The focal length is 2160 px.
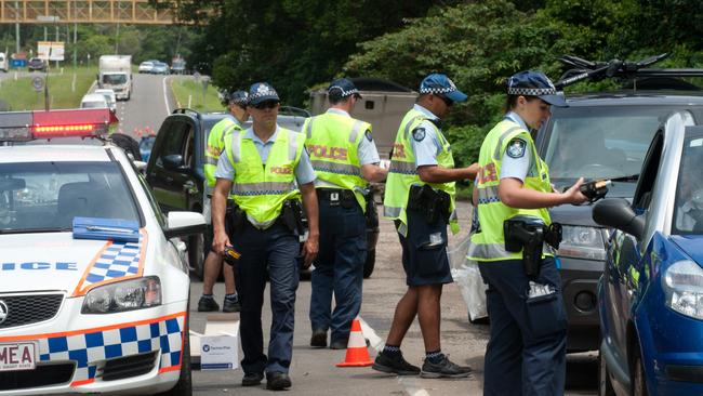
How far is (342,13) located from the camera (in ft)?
202

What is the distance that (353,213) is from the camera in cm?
1548

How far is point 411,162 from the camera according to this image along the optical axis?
13606mm

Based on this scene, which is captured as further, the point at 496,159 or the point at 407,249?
the point at 407,249

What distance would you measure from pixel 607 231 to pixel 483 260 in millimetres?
2802

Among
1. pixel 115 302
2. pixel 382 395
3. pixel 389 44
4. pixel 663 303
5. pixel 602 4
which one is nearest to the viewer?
pixel 663 303

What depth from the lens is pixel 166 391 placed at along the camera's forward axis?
11.2 metres

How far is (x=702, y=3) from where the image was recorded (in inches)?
1291

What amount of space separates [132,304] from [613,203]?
8.38ft

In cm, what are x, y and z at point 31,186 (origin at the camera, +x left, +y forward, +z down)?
(184, 1247, -7)

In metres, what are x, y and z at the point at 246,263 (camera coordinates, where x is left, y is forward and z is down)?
(0.64, 13.03, 0.39)

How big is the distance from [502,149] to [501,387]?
118 cm

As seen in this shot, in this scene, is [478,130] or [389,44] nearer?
[478,130]

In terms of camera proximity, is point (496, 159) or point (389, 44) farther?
point (389, 44)

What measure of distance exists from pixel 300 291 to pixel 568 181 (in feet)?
24.5

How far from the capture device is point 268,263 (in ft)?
43.1

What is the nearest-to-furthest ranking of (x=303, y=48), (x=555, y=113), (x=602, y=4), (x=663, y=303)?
(x=663, y=303)
(x=555, y=113)
(x=602, y=4)
(x=303, y=48)

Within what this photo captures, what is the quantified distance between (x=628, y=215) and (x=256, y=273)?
3857 millimetres

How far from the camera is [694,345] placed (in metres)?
8.40

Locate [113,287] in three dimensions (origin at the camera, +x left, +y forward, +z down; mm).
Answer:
(1184, 10744, 443)

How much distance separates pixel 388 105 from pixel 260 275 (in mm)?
32090

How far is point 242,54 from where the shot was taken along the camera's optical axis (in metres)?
77.1

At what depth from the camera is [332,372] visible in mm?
13921
